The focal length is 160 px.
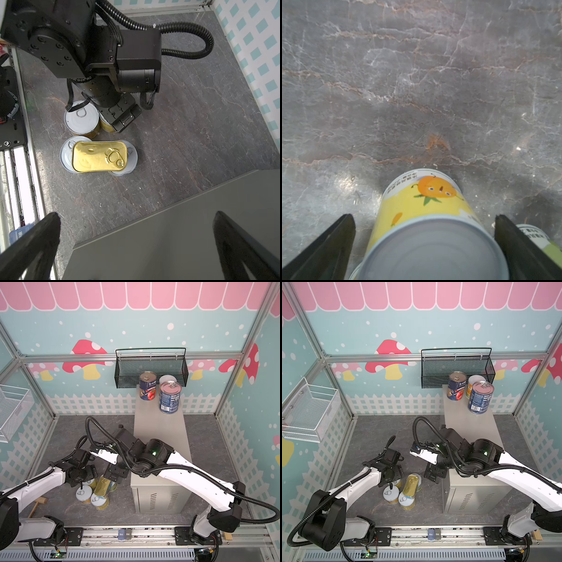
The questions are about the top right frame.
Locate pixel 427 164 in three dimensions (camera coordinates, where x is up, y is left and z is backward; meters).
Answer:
(-0.019, -0.005, -0.131)

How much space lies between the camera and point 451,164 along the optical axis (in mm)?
134

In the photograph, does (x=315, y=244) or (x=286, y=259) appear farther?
(x=286, y=259)

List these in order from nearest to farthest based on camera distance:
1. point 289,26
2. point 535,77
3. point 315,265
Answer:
point 315,265 < point 289,26 < point 535,77

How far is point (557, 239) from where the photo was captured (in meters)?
0.156

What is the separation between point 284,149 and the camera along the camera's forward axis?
119mm

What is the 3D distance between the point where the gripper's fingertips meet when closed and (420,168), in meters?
0.042

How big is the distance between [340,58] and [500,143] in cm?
14.2

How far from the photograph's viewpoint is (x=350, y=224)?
95 millimetres

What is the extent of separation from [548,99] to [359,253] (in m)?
0.205

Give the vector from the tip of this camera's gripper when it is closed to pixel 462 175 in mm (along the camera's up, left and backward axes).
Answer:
(19, -35, -40)

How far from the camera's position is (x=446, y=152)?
0.132 metres

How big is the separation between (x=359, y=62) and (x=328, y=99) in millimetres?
34

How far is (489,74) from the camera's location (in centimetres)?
12.6

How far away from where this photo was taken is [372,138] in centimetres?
12.4

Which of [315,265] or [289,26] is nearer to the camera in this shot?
[315,265]

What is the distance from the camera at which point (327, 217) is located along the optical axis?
130mm

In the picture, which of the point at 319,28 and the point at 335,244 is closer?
the point at 335,244

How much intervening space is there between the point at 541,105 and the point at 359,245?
0.192 m

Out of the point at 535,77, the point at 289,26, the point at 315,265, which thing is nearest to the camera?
the point at 315,265

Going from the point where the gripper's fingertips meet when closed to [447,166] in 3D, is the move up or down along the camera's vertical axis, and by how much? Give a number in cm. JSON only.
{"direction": "up", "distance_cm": 2.7}

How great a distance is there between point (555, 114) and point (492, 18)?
0.093m

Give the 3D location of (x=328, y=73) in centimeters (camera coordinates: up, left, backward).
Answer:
(4.6, 6.9, -11.4)

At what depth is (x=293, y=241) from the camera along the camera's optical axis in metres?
0.130

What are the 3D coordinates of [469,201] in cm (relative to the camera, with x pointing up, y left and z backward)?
(-5.1, -4.2, -14.0)

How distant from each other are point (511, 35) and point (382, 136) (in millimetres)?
127

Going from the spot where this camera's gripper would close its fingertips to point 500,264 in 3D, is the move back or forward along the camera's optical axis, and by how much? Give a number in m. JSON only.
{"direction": "back", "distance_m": 0.025}
